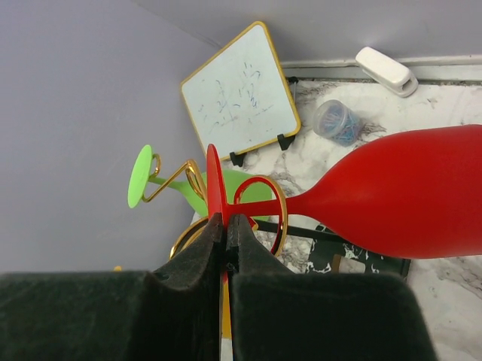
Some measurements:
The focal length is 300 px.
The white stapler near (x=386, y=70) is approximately 35 millimeters in width.
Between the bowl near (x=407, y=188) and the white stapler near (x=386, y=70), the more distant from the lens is the white stapler.
